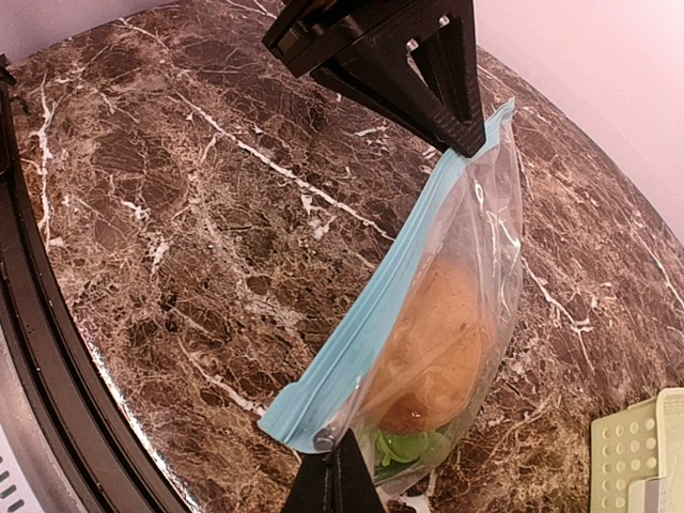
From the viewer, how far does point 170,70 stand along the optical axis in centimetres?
35.8

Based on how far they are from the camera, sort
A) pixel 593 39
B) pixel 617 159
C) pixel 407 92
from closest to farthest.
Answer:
1. pixel 407 92
2. pixel 593 39
3. pixel 617 159

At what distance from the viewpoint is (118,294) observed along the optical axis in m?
0.227

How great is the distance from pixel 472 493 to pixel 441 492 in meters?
0.025

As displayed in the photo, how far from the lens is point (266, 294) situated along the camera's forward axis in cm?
25.1

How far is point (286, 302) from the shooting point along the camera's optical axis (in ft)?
0.823

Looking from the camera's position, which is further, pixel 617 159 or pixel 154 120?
pixel 617 159

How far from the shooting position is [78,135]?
288 millimetres

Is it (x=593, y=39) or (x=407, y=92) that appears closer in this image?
(x=407, y=92)

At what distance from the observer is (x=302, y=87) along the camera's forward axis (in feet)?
1.231

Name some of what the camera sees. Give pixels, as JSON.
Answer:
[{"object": "zip-top bag", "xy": [481, 246]}]

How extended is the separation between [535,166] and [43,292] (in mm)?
520

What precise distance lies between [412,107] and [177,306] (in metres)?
0.192

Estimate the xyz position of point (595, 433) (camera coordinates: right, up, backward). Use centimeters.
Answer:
(22.4, -14.9, -22.9)

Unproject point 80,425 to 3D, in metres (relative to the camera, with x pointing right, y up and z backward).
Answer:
(-0.160, -0.107, -0.178)

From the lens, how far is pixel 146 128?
0.306 metres

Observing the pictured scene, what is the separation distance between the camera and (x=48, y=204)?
9.70 inches
